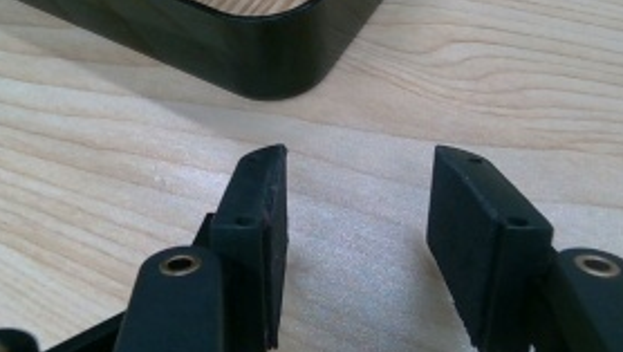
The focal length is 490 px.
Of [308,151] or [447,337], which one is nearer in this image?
[447,337]

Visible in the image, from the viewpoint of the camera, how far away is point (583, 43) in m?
0.145

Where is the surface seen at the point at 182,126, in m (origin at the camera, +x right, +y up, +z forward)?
(-0.036, 0.014, 0.137)

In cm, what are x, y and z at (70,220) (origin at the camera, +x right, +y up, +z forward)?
(-6.1, -1.1, 12.3)

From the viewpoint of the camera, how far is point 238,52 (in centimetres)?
12.3

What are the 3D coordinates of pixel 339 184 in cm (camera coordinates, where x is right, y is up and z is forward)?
(0.7, -0.2, 12.4)

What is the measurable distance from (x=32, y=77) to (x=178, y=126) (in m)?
0.053

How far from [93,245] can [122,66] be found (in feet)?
0.197

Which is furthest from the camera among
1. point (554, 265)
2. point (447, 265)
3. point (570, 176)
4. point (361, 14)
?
point (361, 14)

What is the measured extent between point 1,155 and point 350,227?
9.8cm

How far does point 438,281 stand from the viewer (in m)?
0.110

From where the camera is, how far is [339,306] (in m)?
0.108

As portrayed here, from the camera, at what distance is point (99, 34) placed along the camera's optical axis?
15.8 centimetres

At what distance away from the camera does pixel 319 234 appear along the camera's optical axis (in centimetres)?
11.7

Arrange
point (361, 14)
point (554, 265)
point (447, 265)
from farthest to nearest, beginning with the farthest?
point (361, 14) > point (447, 265) > point (554, 265)

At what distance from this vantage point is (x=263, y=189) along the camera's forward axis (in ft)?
0.266

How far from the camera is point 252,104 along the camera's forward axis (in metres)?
0.139

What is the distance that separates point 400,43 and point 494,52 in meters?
0.028

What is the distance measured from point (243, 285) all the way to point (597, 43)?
0.133 m

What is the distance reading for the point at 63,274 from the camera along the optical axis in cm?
11.6

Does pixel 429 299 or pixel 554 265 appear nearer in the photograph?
pixel 554 265

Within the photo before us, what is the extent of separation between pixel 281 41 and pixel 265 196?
0.053 m
